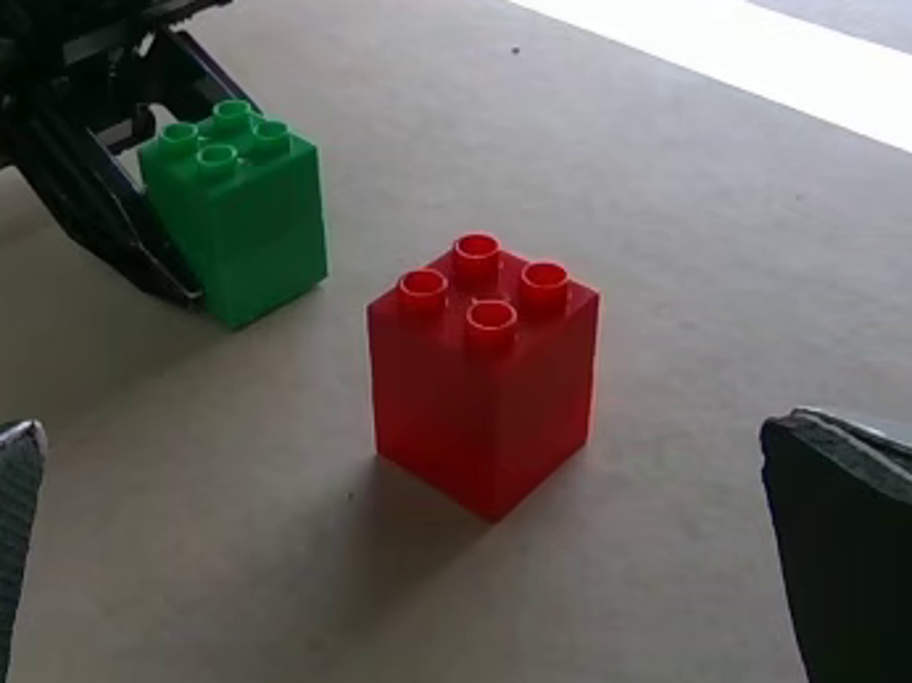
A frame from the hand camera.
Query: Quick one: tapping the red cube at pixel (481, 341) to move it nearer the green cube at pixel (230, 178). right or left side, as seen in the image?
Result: Right
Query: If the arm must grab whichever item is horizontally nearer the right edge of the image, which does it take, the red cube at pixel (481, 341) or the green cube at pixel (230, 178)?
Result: The red cube
